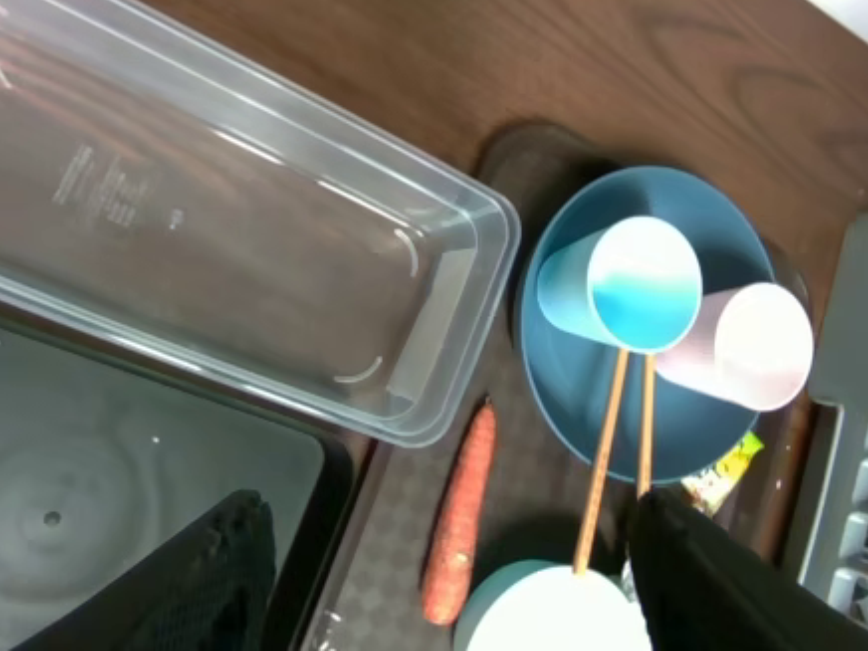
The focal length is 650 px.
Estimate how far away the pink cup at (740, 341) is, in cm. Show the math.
Physical size ≈ 7.4 cm
Endpoints: (722, 397), (760, 284)
Size in pixels = √((760 - 722)² + (397 - 284)²) = 119 px
Depth = focal length × physical size / size in pixels = 650 × 7.4 / 119 = 40.4 cm
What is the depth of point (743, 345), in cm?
40.9
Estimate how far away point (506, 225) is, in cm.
32.8
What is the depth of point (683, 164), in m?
0.491
